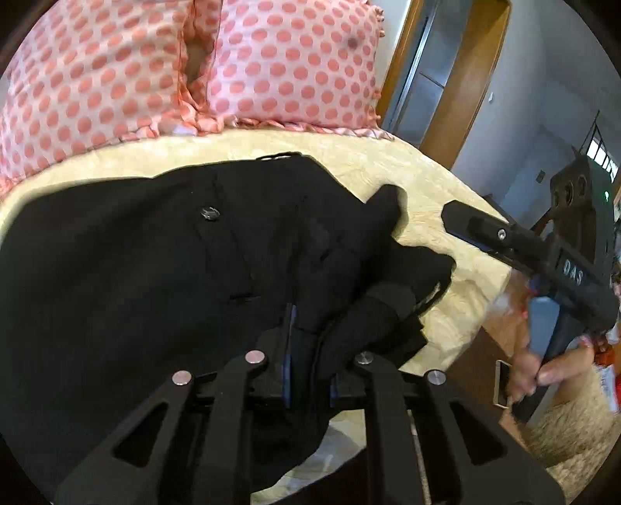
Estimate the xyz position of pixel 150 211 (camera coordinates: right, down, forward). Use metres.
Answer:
(-0.126, -0.034, 0.156)

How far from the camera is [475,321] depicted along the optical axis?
0.179 metres

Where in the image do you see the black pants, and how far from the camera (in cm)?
(136,264), 12.6 cm

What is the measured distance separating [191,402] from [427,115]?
184.6cm

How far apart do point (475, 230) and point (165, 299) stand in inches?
7.37

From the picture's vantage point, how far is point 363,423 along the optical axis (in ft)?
0.352

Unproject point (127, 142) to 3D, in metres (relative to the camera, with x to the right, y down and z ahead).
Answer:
(-0.289, -0.177, 0.265)

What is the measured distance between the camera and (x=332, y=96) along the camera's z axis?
39.7 cm

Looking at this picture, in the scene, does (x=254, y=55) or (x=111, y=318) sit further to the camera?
(x=254, y=55)

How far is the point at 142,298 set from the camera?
114 mm

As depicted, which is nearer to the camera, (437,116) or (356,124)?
(356,124)

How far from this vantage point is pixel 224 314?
0.125m

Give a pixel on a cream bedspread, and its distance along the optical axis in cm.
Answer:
[411,182], 36.5 cm

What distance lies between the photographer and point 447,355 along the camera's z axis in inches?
5.86

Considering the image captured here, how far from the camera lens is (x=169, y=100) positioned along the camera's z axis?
0.281m

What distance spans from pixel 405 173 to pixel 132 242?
41.6 cm

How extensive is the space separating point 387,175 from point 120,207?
35.9cm

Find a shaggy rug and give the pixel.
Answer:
(566, 427)

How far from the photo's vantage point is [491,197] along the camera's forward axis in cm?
217.0

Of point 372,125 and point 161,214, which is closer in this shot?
point 161,214
